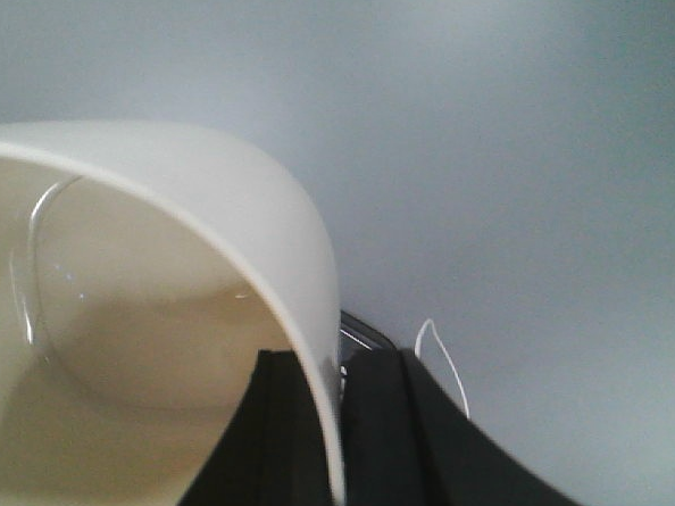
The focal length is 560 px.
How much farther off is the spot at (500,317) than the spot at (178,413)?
0.88m
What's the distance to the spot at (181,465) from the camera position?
0.16m
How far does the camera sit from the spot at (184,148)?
0.12m
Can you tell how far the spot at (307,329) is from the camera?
0.10m
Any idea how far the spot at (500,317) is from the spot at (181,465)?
0.96m
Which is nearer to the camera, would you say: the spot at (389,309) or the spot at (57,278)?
the spot at (57,278)
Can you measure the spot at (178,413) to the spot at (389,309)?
0.94m
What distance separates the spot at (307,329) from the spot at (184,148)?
0.05m
